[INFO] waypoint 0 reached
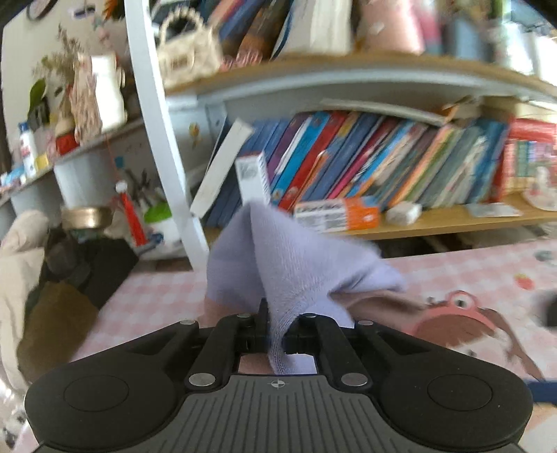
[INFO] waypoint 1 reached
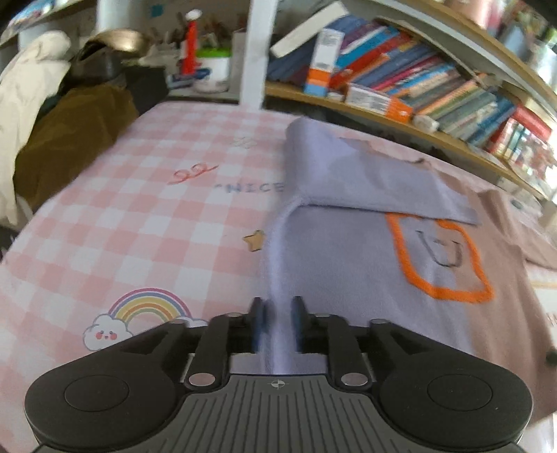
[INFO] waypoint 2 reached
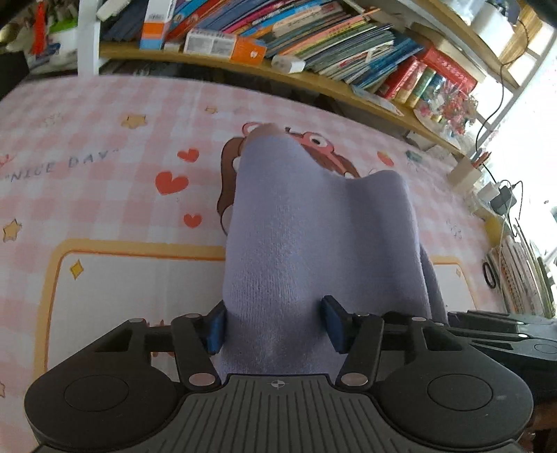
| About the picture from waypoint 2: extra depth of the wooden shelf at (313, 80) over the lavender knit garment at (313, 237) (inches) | 10 |
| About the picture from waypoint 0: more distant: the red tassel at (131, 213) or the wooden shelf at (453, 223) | red tassel |
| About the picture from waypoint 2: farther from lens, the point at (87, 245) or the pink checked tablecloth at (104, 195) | pink checked tablecloth at (104, 195) |
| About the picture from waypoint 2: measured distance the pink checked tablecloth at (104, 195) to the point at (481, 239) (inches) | 25 |
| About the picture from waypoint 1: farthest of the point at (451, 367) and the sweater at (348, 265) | sweater at (348, 265) |
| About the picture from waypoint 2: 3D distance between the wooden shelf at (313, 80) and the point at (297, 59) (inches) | 2 |
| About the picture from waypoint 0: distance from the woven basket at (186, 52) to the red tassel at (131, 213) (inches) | 13 |
